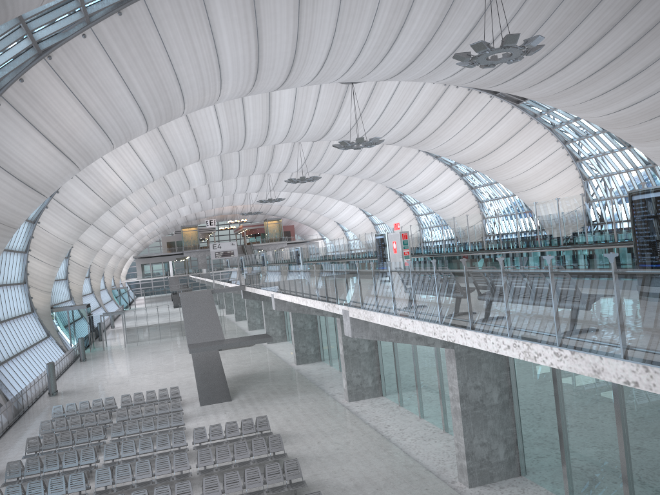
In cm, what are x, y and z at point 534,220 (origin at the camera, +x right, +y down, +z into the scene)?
(597, -80, 1667)

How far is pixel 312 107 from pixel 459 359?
34.5 meters

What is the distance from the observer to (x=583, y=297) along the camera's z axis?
19.9 ft

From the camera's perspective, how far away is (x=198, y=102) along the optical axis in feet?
101

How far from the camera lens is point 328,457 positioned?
58.3 feet

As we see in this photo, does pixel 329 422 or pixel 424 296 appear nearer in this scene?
pixel 424 296

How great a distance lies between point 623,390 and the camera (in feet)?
37.7

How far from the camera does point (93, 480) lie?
17919 mm

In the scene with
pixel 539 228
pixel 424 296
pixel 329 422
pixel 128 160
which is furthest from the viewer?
pixel 128 160

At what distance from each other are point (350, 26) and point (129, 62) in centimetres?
1084

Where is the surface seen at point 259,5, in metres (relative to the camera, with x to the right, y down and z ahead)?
(-3.14, -10.75, 25.39)

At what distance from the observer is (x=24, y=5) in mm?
13752

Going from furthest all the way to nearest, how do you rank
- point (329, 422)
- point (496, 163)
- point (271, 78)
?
1. point (496, 163)
2. point (271, 78)
3. point (329, 422)

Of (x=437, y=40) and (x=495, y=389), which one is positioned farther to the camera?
(x=437, y=40)

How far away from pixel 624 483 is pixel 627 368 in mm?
7658

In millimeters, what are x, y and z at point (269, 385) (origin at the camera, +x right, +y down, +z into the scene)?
(-3067, 6961, 28778)

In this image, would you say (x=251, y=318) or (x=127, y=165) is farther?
(x=251, y=318)

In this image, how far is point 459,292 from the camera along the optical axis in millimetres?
8639

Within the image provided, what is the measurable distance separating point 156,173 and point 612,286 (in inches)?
1752

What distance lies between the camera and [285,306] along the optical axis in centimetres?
2377

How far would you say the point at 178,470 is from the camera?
54.8 feet

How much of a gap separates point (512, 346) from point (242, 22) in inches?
889

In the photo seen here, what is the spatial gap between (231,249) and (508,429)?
21302mm
